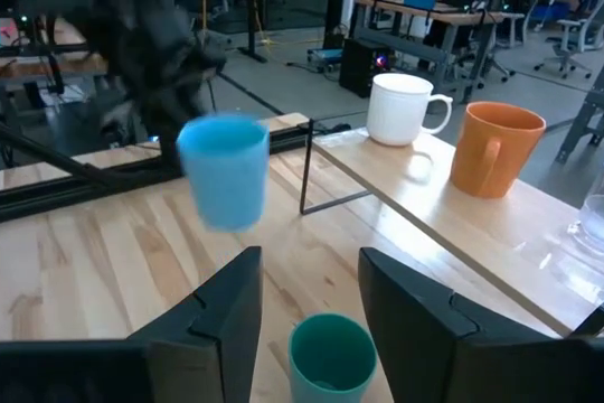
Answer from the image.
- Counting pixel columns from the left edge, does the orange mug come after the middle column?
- Yes.
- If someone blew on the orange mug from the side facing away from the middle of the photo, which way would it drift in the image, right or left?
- Left.
